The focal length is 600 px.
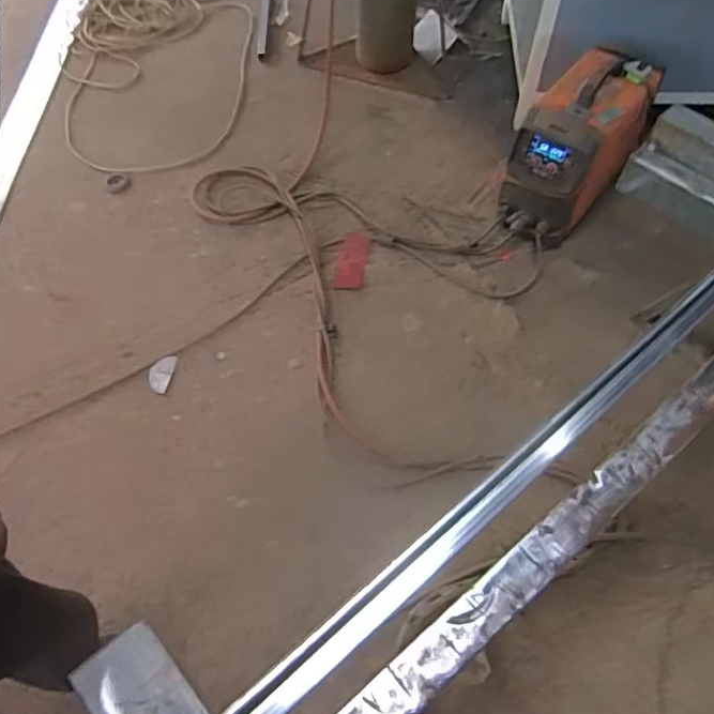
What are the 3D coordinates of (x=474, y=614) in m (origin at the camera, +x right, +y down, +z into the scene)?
(0.119, 0.261, 0.597)

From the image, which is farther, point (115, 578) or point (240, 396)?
point (240, 396)

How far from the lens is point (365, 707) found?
0.548 metres

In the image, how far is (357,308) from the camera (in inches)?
67.59

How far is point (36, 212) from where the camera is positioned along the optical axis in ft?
6.406

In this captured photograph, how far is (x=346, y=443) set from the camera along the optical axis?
149.9 cm

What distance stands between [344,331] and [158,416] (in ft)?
1.800

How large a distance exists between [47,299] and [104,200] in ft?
1.355

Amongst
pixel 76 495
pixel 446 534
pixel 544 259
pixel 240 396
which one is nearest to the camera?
pixel 446 534

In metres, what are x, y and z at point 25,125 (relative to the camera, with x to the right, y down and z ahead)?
(-1.213, -0.843, 2.180)

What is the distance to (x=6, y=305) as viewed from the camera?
1747mm

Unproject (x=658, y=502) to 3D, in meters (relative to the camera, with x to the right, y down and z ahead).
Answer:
(0.699, 0.339, 1.400)

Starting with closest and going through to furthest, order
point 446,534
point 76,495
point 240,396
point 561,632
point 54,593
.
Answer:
point 446,534 < point 54,593 < point 561,632 < point 76,495 < point 240,396

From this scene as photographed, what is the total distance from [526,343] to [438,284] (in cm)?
30.1

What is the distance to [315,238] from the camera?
183.5 cm

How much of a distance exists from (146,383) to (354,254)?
714 mm

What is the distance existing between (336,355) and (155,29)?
181.1cm

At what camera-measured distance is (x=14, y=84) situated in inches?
91.86

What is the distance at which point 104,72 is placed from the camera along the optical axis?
2365mm

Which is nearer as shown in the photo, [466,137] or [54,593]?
[54,593]

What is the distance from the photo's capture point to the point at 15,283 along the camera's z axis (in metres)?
1.788

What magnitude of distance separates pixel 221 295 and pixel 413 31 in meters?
1.410

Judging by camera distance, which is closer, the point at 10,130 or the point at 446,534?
the point at 446,534
